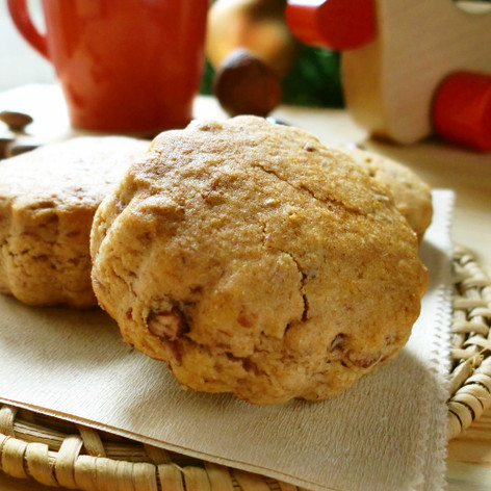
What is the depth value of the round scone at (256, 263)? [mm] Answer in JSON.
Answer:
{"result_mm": 180}
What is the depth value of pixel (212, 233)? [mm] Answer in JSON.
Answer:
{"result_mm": 182}
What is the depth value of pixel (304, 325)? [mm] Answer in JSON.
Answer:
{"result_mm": 181}
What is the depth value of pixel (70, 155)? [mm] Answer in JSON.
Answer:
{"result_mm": 226}
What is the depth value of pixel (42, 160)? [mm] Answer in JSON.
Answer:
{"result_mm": 224}
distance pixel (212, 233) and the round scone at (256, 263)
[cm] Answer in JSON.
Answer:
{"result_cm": 1.1}
